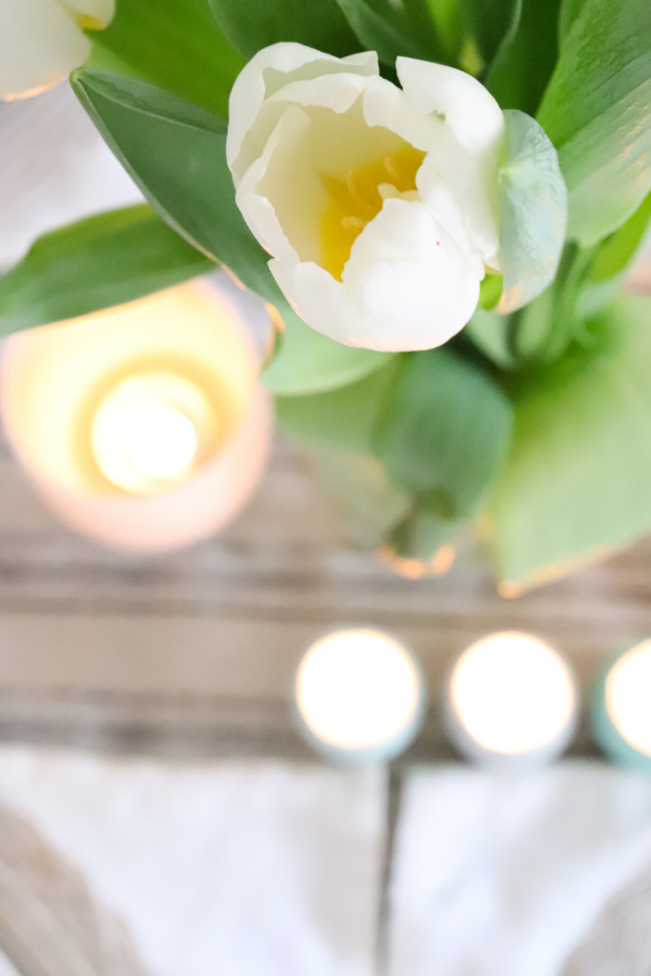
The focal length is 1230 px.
[INFO] the white candle located at (511, 701) aperture needed: 43 mm.
[INFO] more distant: the green leaf located at (176, 168) or the lit candle located at (359, 697): The lit candle.
[INFO] width across the lit candle located at (359, 697): 43 mm.
[INFO] 3D dist the yellow tulip center located at (362, 202) to the green leaf located at (176, 168): 35 mm.
[INFO] the white candle located at (511, 701) camera distance: 416 mm.
[INFO] object length the yellow tulip center located at (362, 202): 26 mm.
